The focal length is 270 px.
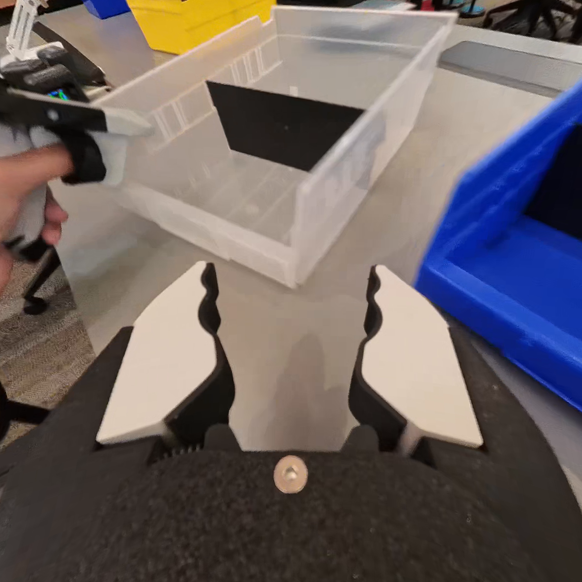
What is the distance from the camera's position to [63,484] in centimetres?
5.2

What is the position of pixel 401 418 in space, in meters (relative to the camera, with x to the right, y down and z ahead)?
(0.026, 0.029, 0.063)

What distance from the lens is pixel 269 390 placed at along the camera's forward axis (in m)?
0.18

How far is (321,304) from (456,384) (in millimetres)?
146

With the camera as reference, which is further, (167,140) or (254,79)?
(254,79)

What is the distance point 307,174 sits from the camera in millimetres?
304

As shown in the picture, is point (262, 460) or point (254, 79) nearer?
point (262, 460)

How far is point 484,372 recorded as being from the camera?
0.240ft

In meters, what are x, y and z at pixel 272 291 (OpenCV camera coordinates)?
(-0.015, 0.000, 0.226)

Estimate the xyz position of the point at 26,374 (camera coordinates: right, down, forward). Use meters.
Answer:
(-0.927, 0.291, 0.973)

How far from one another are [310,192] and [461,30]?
2.029 ft

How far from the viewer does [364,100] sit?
338 millimetres

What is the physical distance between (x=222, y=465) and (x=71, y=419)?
3.8 centimetres

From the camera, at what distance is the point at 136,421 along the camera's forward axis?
6.2cm

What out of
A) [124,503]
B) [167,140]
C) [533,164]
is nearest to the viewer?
[124,503]

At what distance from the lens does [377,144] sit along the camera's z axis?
0.22m

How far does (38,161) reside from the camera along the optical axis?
18.3 centimetres

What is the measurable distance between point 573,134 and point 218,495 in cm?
28.6

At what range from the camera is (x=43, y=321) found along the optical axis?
108.7 cm

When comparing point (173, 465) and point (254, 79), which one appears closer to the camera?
point (173, 465)

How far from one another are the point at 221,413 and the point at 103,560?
1.39 inches

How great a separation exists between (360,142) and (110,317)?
23.6 centimetres

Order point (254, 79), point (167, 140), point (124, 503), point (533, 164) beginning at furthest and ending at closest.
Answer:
point (254, 79), point (167, 140), point (533, 164), point (124, 503)
